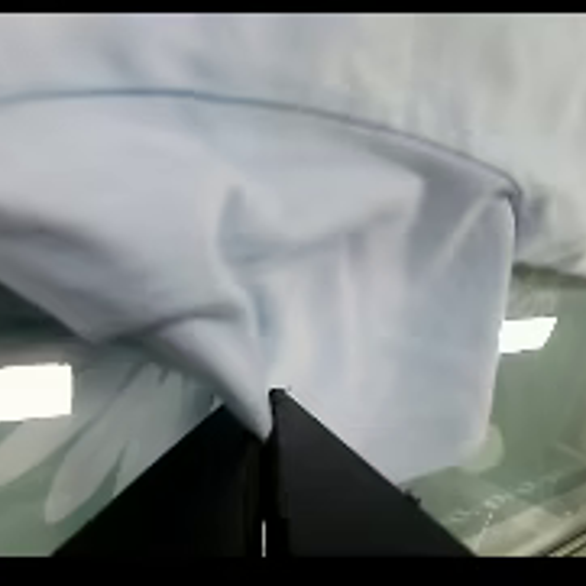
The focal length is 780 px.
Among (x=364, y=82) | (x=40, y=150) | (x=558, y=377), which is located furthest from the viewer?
(x=558, y=377)

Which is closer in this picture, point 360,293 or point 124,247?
point 124,247

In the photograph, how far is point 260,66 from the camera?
164mm

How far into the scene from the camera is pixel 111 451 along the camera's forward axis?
0.181m

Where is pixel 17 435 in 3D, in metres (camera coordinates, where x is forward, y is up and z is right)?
(0.160, -0.030, -0.057)

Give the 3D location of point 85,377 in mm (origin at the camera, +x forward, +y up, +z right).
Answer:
(165, -18, -44)

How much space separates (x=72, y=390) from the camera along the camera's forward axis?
164 mm

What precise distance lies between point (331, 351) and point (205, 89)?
0.093 m

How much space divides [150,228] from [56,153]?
0.024 meters

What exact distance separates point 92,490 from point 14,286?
6.3cm

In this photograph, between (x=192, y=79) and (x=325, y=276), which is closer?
(x=192, y=79)

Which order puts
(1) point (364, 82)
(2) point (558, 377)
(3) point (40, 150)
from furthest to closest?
1. (2) point (558, 377)
2. (1) point (364, 82)
3. (3) point (40, 150)

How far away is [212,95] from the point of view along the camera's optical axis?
159 millimetres

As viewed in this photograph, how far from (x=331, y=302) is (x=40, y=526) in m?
0.094

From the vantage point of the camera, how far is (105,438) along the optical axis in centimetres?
17.7

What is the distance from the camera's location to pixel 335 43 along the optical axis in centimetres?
17.4

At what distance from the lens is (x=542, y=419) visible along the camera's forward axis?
378mm

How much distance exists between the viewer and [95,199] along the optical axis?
143 millimetres

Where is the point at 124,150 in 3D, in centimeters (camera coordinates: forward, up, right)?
(14.7, 2.7, -3.2)

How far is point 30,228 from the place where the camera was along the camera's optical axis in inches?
5.34

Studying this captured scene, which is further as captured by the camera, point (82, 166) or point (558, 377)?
point (558, 377)

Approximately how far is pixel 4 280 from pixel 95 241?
0.70 inches

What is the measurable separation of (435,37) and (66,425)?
129 millimetres
